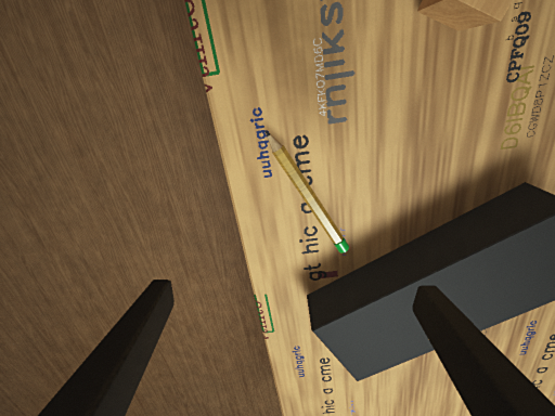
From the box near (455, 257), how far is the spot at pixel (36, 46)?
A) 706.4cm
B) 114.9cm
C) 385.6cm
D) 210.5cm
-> B
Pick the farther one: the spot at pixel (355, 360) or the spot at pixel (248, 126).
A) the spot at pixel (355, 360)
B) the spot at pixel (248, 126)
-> A
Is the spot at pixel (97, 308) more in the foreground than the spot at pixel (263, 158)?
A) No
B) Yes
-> A
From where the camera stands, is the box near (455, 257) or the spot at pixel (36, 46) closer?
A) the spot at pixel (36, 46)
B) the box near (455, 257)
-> B
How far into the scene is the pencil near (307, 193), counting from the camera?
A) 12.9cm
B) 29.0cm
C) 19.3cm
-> C
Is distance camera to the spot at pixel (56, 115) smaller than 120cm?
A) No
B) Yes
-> B
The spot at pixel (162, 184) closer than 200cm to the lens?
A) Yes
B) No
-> A
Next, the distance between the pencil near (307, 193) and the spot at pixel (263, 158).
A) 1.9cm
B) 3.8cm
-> B
